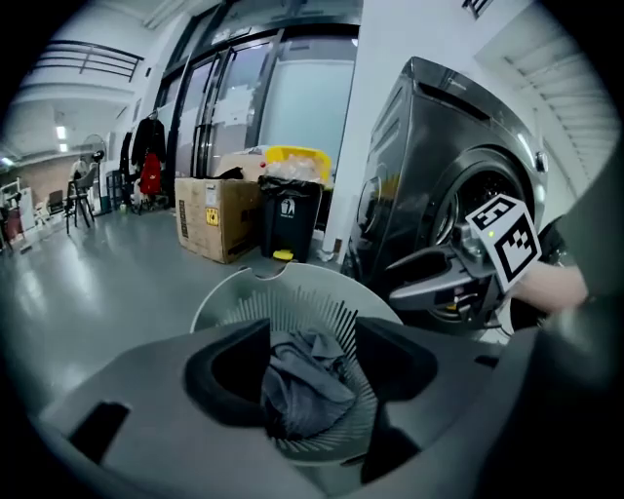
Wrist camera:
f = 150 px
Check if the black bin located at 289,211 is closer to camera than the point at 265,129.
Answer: yep
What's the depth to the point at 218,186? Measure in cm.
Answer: 63 cm
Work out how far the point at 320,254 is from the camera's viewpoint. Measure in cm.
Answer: 112 cm
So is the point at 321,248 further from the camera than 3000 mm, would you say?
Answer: nope
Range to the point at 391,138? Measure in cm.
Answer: 29 cm
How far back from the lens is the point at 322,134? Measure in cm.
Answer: 122 cm
